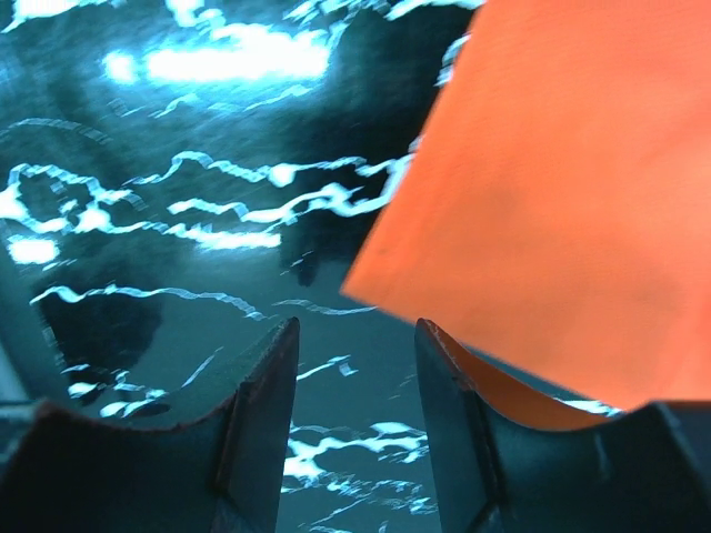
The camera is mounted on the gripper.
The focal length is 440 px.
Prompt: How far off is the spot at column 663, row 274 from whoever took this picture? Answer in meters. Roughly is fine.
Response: It's roughly 0.15m from the lens.

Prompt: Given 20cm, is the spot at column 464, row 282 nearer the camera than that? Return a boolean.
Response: true

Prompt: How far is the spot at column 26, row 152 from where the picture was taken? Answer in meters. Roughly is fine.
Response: The depth is 0.14m.

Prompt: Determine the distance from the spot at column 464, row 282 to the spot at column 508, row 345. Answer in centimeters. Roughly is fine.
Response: Close to 3cm.

